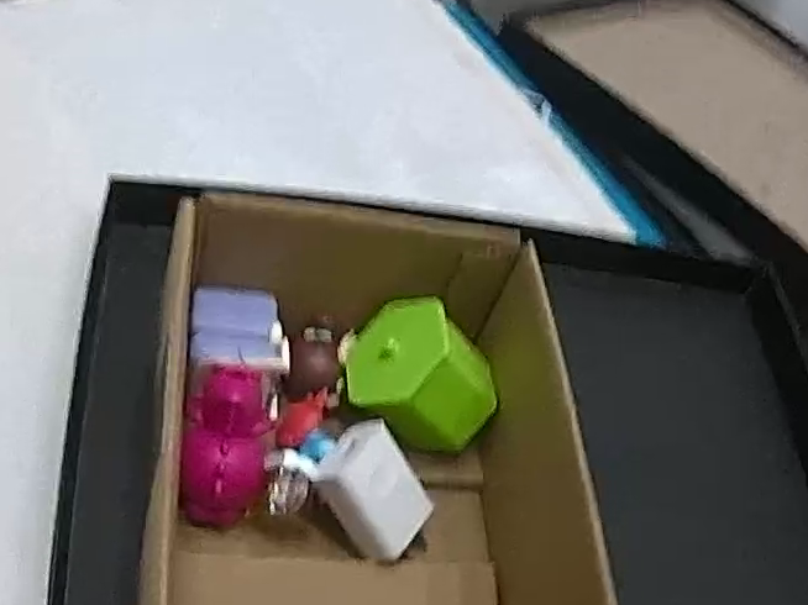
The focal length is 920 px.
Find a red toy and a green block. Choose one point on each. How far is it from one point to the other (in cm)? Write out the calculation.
Red toy: pixel (224, 445), depth ≈ 38.6 cm
Green block: pixel (416, 373), depth ≈ 40.5 cm
Offset across the image ≈ 8.8 cm
Depth offset = 40.5 − 38.6 = 1.9 cm
Straight-line distance = √(offset across the image² + depth offset²) = √(8.8² + 1.9²) = 9.0 cm
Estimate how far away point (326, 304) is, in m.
0.44
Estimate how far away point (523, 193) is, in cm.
60.1
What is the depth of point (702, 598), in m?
0.46
